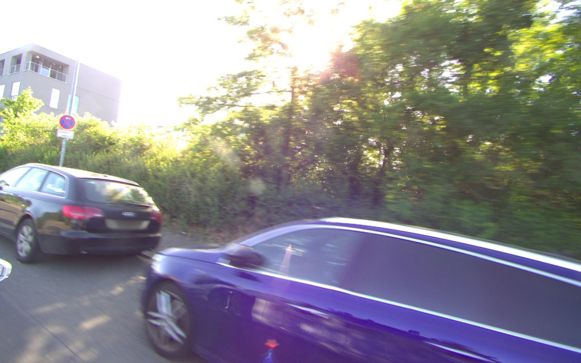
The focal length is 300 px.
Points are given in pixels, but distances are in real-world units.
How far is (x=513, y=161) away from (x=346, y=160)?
2967 millimetres

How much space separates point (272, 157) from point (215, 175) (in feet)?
7.94

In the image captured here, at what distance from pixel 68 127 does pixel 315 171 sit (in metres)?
10.9

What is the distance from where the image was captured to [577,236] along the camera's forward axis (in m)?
4.37

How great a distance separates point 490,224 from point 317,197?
3223 mm

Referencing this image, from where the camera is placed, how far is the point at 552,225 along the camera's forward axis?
4.98m

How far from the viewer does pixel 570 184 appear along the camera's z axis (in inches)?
174

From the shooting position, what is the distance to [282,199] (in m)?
7.17

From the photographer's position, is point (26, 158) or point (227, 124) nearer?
point (227, 124)

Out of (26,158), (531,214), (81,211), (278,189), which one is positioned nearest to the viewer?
(81,211)

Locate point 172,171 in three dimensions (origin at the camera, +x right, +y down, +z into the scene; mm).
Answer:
(-3652, -535, 9141)

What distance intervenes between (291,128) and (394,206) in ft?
8.89

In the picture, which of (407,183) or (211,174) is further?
(211,174)

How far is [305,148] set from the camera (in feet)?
24.6

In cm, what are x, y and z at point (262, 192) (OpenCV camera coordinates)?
(-69, 6, 711)

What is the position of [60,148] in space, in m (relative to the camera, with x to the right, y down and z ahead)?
(-11.73, -2.00, 15.17)

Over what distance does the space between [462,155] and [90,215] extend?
6.45 m

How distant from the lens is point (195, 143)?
9.37m

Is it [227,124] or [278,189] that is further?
[227,124]

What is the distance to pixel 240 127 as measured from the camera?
744 centimetres

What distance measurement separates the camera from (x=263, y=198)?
695 centimetres

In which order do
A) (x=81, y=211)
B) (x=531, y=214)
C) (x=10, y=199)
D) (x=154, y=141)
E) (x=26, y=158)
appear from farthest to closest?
(x=26, y=158), (x=154, y=141), (x=531, y=214), (x=10, y=199), (x=81, y=211)

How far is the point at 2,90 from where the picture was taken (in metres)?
41.5
